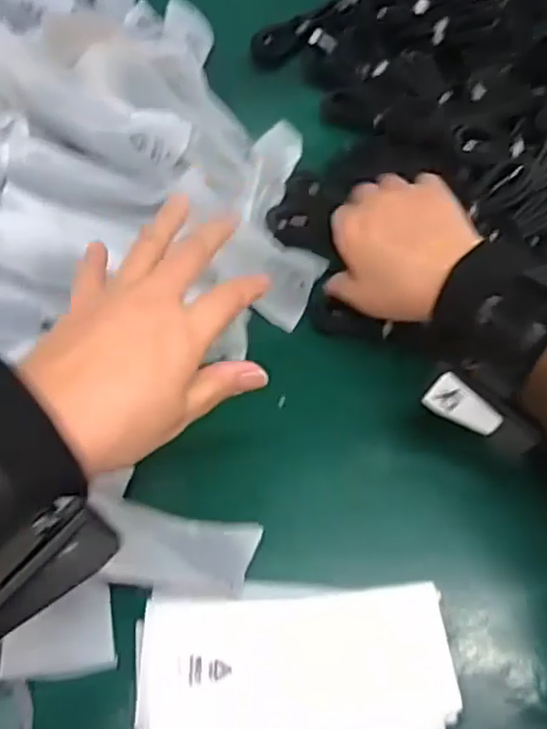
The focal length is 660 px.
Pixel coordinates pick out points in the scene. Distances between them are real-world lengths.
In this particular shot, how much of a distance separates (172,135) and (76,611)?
327 millimetres

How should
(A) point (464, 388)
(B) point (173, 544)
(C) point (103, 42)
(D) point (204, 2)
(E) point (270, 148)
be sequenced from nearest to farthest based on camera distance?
1. (A) point (464, 388)
2. (B) point (173, 544)
3. (C) point (103, 42)
4. (E) point (270, 148)
5. (D) point (204, 2)

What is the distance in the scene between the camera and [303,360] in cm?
49.6

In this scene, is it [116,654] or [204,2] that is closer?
[116,654]

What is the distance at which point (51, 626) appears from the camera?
386 mm

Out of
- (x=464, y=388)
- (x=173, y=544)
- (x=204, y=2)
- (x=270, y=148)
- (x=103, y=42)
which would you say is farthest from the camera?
(x=204, y=2)

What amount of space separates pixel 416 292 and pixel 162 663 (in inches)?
10.29

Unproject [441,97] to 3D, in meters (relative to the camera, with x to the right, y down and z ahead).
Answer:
(0.135, -0.214, 0.528)

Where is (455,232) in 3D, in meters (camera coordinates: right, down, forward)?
(0.110, -0.080, 0.398)

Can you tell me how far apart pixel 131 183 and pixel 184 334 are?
21.5 centimetres

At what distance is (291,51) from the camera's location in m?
0.613

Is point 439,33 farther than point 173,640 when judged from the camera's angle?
Yes

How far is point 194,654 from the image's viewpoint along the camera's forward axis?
389 millimetres

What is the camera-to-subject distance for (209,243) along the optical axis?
334 mm

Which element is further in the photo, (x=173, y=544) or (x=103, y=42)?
(x=103, y=42)

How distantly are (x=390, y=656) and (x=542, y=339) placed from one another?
0.679ft

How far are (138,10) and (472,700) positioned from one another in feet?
2.067

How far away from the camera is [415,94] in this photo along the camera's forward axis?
54.5cm

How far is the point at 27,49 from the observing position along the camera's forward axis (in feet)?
1.466

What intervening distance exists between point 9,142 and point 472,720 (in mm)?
463

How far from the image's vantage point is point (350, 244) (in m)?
0.418

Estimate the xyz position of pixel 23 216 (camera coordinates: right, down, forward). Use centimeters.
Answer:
(-16.4, -9.7, 43.1)

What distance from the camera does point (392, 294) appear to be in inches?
15.15
